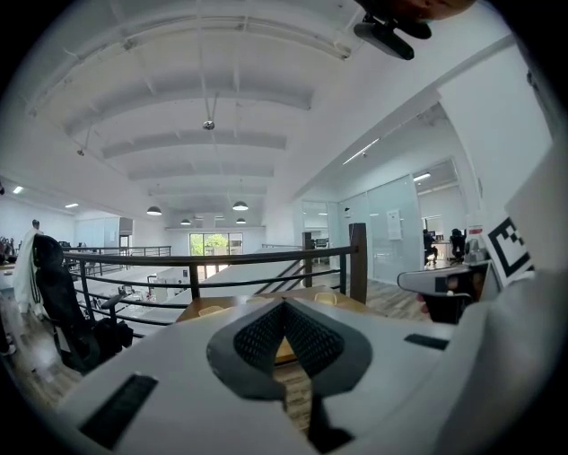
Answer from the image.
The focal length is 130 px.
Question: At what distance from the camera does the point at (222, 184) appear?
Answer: 5.24 meters.

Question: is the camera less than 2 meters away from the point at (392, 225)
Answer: No

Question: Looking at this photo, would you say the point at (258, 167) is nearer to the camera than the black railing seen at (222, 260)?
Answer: No

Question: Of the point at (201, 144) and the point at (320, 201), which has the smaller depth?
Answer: The point at (201, 144) is closest.

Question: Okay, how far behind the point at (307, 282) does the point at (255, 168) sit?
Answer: By about 1.95 meters.

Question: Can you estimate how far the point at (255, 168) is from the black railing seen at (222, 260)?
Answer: Roughly 4.51 meters.

